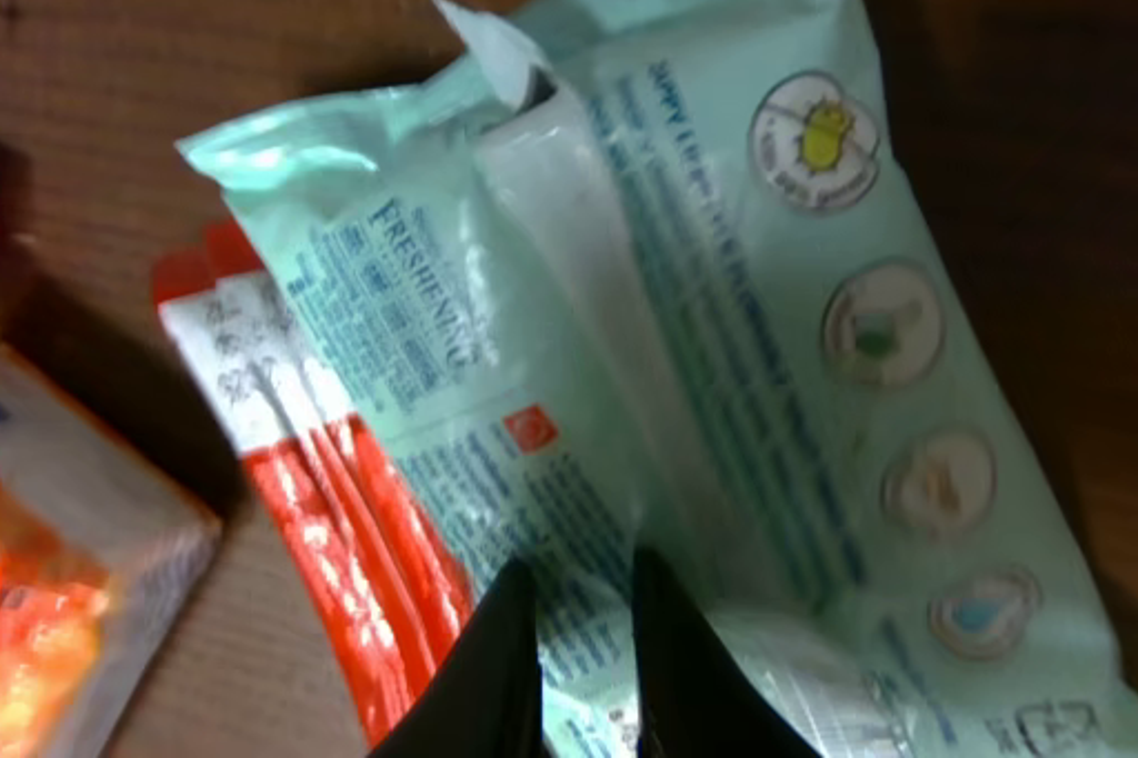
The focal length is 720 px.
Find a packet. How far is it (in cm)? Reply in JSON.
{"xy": [594, 238], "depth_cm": 7.4}
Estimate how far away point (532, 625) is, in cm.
7.8
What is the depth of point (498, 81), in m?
0.078
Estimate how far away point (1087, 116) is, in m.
0.089
